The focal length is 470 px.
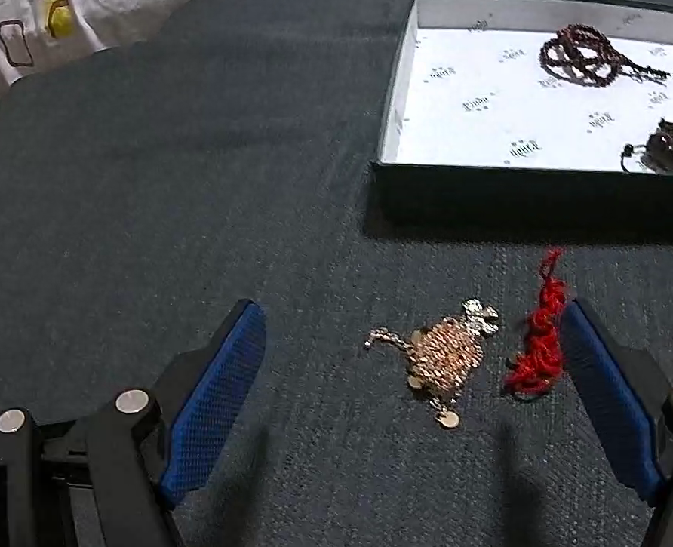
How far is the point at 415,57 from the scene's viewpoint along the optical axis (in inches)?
11.66

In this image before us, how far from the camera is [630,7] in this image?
0.261 metres

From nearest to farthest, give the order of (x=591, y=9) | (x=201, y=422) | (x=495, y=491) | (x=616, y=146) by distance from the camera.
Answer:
1. (x=201, y=422)
2. (x=495, y=491)
3. (x=616, y=146)
4. (x=591, y=9)

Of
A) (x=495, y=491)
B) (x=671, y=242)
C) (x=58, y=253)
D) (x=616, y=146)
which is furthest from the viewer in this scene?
(x=58, y=253)

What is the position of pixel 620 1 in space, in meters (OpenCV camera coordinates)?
(0.214, -0.203, 0.261)

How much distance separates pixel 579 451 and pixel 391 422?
0.220 feet

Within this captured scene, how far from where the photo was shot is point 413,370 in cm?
16.0

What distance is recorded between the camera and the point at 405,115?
256 mm

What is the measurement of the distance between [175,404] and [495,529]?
0.357 ft

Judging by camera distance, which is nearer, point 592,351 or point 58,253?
point 592,351

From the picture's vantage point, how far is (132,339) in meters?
0.196

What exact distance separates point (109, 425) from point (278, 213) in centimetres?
16.3

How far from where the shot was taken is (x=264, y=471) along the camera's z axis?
15.6 centimetres

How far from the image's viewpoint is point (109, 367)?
0.620ft

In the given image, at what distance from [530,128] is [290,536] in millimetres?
231

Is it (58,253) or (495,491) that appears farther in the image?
(58,253)

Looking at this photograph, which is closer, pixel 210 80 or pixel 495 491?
pixel 495 491

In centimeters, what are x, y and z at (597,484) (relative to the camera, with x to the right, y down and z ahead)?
(8.3, 7.7, 12.9)

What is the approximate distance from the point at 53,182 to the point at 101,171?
0.144 ft

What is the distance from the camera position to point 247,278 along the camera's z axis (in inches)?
8.14

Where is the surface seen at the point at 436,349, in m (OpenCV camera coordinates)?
(0.035, 0.028, 0.163)

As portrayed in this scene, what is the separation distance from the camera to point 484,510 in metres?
0.134

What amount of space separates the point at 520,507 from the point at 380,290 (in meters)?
0.102
